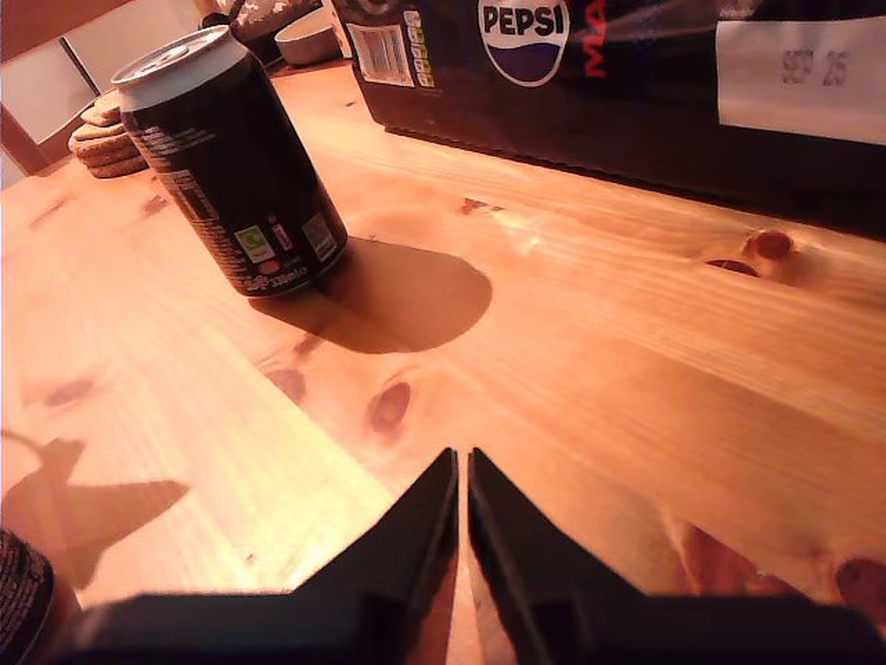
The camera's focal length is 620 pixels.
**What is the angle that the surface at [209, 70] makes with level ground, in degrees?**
63 deg

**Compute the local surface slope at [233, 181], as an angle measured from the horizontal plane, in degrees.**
88 deg

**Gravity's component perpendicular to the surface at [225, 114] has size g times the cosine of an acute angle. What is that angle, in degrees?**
88 deg

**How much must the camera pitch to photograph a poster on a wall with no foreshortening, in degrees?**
37 deg

